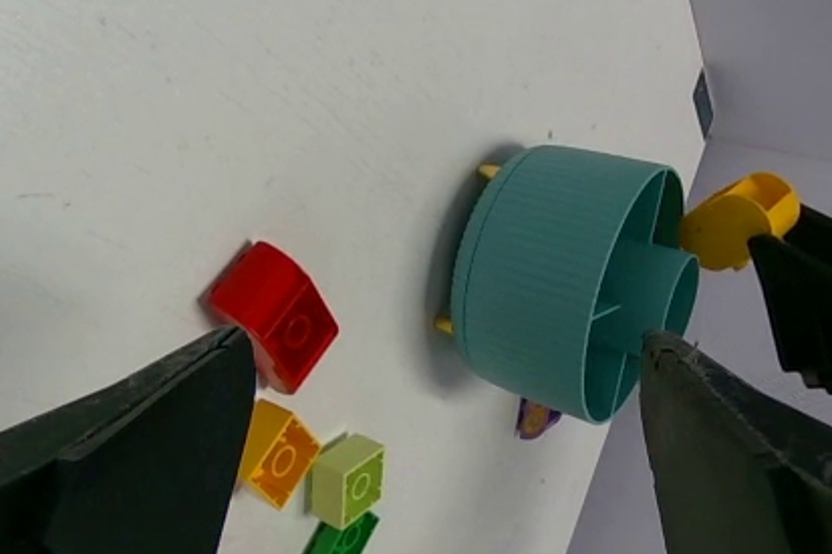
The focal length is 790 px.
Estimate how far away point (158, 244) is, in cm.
26.6
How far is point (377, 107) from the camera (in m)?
0.352
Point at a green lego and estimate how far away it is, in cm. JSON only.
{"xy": [347, 480], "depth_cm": 36.6}
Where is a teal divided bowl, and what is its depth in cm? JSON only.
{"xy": [571, 268], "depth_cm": 38.1}
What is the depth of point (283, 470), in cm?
32.4
